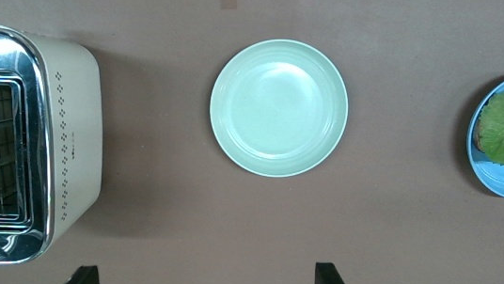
Question: Suppose the toaster gets bumped leftward in the photo. Does that move it toward the centre?
Answer: no

Question: When packing items in order from the camera's right side to its left side, would the gripper be packed before the toaster?
Answer: yes

